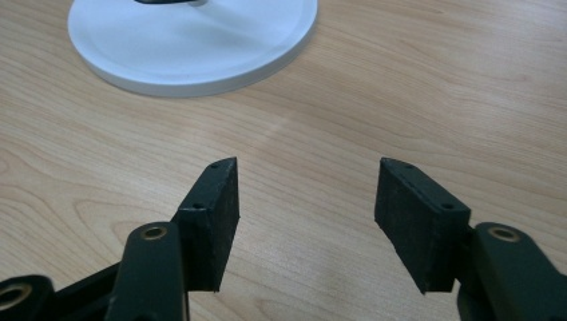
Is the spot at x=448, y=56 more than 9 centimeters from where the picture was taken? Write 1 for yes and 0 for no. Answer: 1
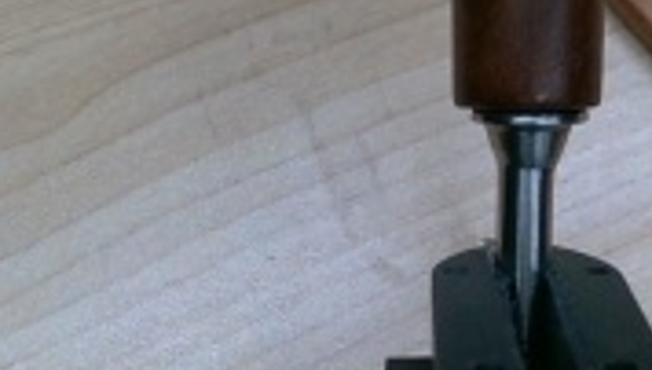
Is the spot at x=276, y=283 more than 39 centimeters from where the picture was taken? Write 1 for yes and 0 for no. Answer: 0
